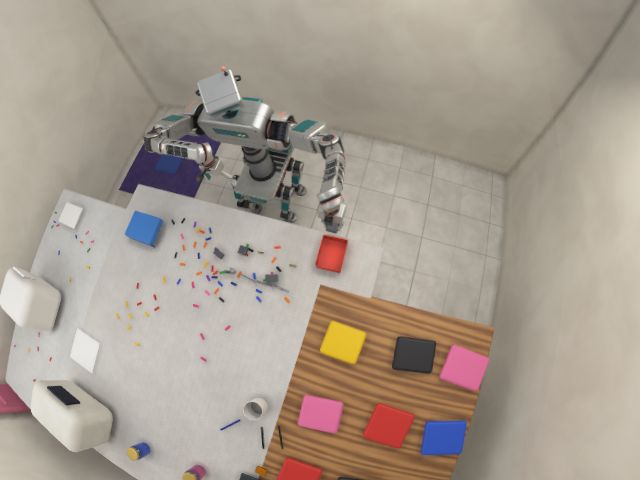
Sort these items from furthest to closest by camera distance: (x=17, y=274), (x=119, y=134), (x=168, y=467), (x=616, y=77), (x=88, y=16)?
(x=119, y=134), (x=88, y=16), (x=17, y=274), (x=168, y=467), (x=616, y=77)

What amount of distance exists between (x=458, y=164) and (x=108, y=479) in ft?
13.304

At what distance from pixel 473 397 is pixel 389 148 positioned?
219.2 centimetres

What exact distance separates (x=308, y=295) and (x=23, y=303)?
192.6 cm

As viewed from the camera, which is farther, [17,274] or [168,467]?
[17,274]

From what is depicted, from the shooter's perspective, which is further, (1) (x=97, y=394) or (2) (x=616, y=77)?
(1) (x=97, y=394)

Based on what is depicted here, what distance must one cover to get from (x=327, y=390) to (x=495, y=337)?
142.8 centimetres

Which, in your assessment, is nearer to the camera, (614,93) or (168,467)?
(614,93)

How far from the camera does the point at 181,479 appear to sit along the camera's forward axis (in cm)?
133.3

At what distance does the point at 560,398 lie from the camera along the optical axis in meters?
1.073

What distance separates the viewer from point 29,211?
1.859 m

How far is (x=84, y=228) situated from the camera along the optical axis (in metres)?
1.902

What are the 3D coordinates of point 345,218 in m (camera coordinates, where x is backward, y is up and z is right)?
(-2.576, 0.178, 0.211)

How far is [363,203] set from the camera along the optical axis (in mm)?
2609

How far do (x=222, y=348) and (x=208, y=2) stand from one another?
2336mm

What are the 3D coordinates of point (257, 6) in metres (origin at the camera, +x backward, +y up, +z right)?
(-1.699, 1.603, -0.429)

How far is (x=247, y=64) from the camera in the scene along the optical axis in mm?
2294

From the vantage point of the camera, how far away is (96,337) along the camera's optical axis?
1635 mm

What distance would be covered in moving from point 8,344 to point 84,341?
4.213 feet

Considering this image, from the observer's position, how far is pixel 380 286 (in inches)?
93.60

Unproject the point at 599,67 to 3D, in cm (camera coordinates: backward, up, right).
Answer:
(-112.8, 103.6, 167.9)

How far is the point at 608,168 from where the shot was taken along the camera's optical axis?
1098 millimetres

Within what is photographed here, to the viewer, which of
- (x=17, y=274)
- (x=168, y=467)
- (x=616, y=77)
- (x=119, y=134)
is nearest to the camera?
(x=616, y=77)
